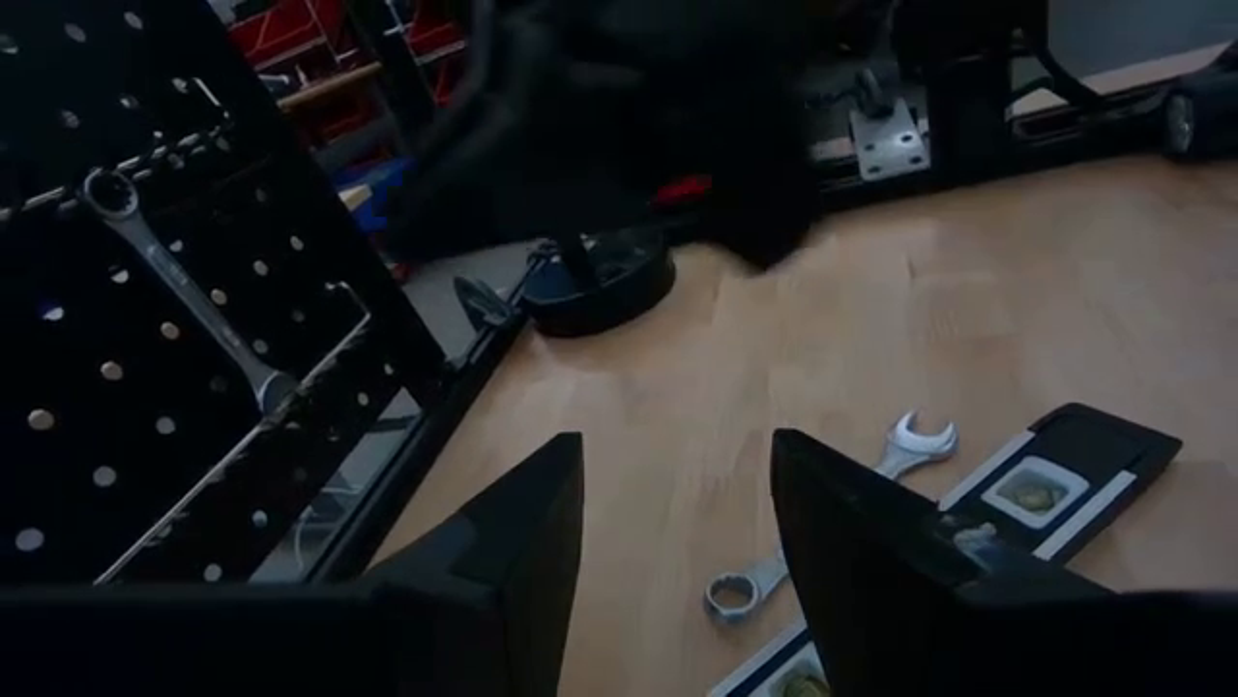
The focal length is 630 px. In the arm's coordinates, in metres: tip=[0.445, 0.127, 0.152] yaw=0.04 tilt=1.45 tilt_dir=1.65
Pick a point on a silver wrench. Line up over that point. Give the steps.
Silver wrench: pixel (768, 575)
Where the gripper would land: below the picture
Error right in the picture ≈ 0.005 m
Error up in the picture ≈ 0.101 m
Picture right, in the arm's axes = (cos(yaw), sin(yaw)) = (cos(0.04), sin(0.04)) = (0.999, 0.040)
Picture up, in the arm's axes = (-sin(yaw), cos(yaw)) = (-0.040, 0.999)
Move = error right × picture right + error up × picture up = 0.005 × (0.999, 0.040) + 0.101 × (-0.040, 0.999) = (0.001, 0.101) m
Target = tip + move = (0.445, 0.127) + (0.001, 0.101) = (0.446, 0.228) m
Distance to move = √(0.001² + 0.101²) = 0.101 m
Lined up before the move (within 0.02 m)? 0.101 ≥ 0.02, so no
